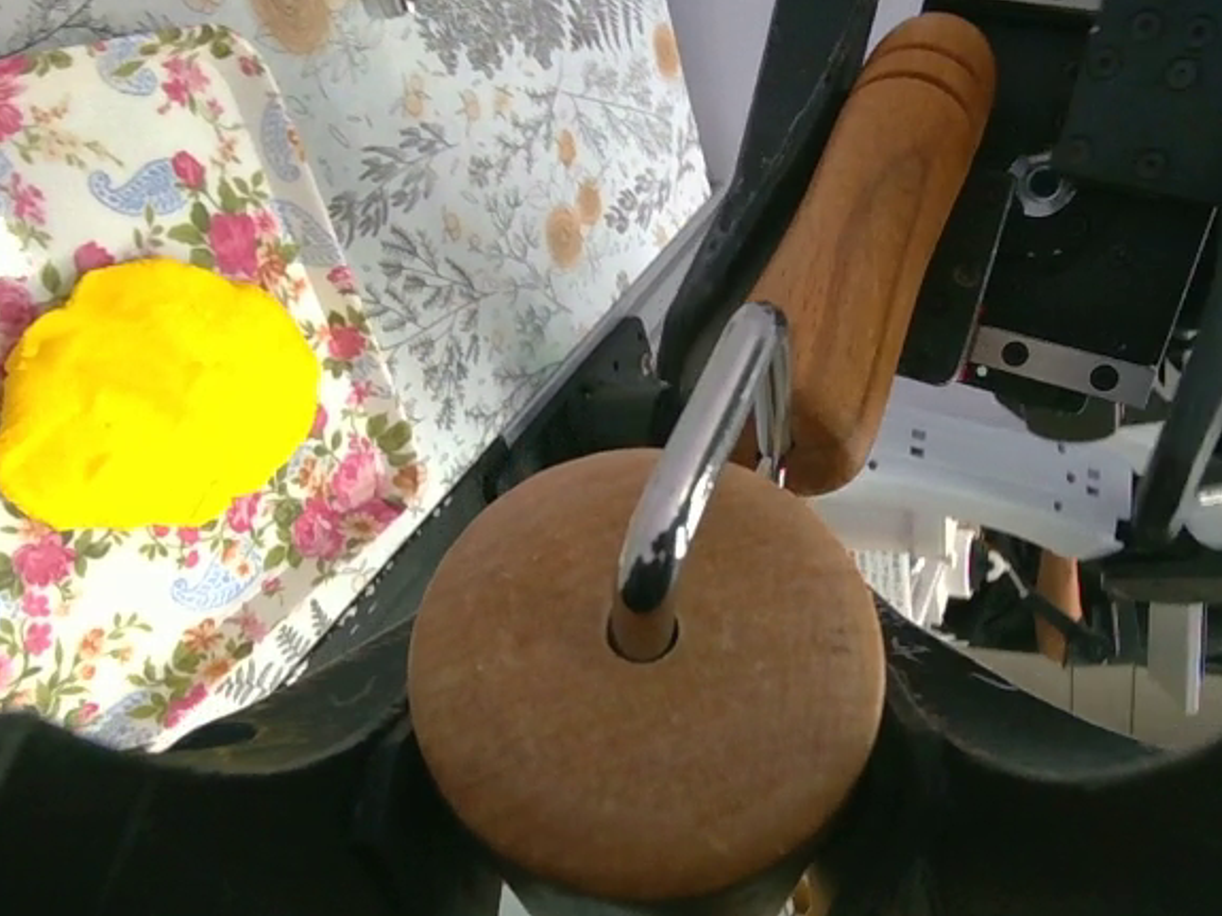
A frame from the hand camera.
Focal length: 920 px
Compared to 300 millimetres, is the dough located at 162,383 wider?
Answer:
no
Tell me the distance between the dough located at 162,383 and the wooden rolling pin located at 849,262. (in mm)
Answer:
262 millimetres
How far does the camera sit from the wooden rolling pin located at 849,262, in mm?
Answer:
169 millimetres
